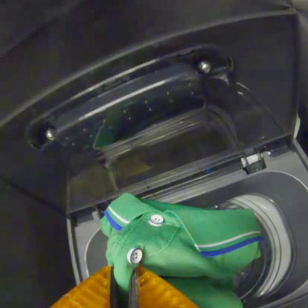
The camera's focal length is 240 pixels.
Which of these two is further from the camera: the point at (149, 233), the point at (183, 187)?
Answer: the point at (183, 187)
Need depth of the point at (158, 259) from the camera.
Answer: 14.2 centimeters
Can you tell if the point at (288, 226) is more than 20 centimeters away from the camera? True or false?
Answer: true
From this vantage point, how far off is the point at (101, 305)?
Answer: 9.2 centimeters
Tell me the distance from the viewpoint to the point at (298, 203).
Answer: 27.7 centimeters
